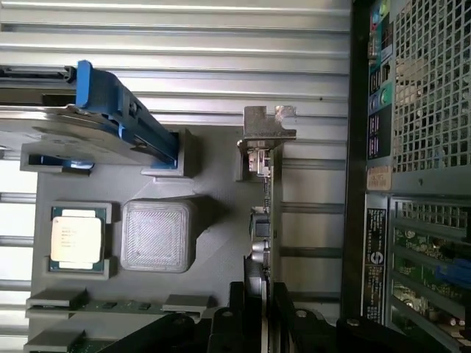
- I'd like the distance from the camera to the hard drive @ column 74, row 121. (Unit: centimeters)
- 12 centimeters
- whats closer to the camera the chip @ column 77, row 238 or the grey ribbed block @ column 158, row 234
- The grey ribbed block
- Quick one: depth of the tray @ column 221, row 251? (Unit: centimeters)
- 25 centimeters
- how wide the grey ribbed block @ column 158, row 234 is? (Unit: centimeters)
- 3 centimeters
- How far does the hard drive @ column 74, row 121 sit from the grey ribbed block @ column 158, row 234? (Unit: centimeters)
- 6 centimeters
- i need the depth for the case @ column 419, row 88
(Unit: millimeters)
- 170 millimeters
